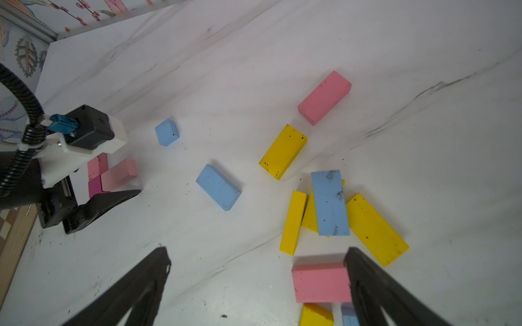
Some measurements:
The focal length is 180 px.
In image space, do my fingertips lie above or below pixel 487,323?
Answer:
above
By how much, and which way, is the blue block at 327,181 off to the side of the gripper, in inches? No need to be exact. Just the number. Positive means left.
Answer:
-3
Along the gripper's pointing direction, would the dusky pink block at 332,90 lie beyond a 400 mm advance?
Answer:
no
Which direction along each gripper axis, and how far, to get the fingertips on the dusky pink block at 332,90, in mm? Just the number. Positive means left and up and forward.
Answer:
[-93, 56, 171]
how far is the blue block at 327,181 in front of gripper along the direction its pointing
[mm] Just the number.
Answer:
97
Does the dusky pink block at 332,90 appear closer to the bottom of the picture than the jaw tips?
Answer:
no
